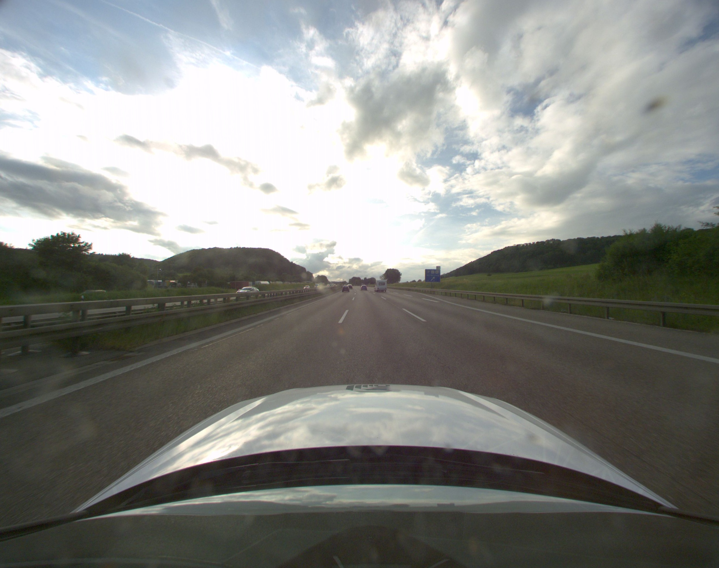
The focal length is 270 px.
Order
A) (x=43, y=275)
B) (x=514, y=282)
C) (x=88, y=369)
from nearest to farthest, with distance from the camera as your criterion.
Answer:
(x=88, y=369), (x=514, y=282), (x=43, y=275)

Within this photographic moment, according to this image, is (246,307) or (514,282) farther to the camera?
(514,282)

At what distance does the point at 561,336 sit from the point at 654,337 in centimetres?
206

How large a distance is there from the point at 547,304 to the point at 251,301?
17.0m

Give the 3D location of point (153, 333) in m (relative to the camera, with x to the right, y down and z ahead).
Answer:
(-6.03, 1.45, 7.69)

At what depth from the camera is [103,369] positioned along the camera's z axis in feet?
17.2

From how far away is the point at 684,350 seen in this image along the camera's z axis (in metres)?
5.65

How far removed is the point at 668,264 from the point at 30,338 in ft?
78.9

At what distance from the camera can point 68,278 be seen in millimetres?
40177

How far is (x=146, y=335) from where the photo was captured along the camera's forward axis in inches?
297

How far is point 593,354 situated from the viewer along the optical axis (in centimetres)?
543

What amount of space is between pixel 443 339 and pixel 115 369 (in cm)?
723

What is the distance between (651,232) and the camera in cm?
1630

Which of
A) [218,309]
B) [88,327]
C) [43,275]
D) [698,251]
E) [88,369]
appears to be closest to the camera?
[88,369]

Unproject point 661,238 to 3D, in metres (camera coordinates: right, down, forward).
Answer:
(16.66, -2.41, 15.10)

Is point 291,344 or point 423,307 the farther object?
point 423,307

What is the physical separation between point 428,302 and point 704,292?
1441 centimetres

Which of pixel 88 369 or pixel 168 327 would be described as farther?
pixel 168 327

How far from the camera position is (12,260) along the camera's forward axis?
33771 millimetres

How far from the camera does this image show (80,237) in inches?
1678

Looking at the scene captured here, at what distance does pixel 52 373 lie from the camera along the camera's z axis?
4.96 m

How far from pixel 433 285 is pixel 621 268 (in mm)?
46555

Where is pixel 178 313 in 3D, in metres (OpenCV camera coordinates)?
(-6.33, 1.04, 9.17)
